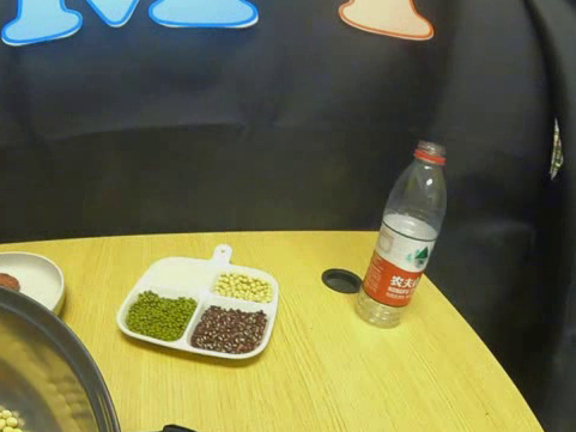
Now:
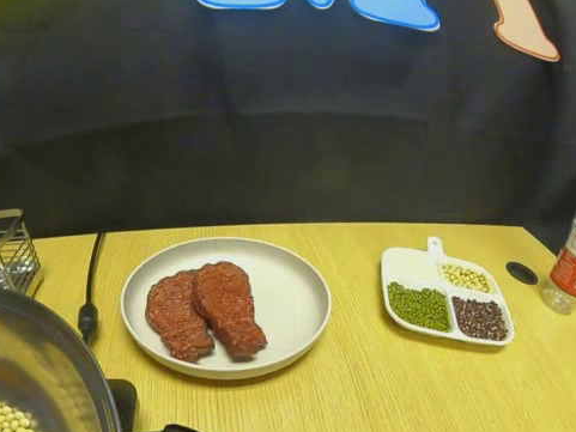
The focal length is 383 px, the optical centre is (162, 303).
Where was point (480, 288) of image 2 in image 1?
[254, 298]
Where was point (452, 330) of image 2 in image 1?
[179, 340]
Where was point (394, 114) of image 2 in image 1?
[197, 122]
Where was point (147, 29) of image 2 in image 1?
out of view
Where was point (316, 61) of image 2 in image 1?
[109, 80]
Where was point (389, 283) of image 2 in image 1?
[142, 291]
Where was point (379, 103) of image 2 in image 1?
[178, 113]
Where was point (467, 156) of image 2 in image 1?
[297, 157]
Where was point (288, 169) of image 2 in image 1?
[89, 186]
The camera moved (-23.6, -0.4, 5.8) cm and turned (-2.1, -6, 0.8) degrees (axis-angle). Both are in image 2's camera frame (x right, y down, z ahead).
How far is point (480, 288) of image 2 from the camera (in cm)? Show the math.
Same point in image 1: (254, 298)
Lens distortion: too large to triangulate
Estimated depth ≈ 34.7 cm
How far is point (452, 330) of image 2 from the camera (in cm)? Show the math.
Same point in image 1: (179, 340)
Lens distortion: too large to triangulate
Estimated depth ≈ 30.9 cm
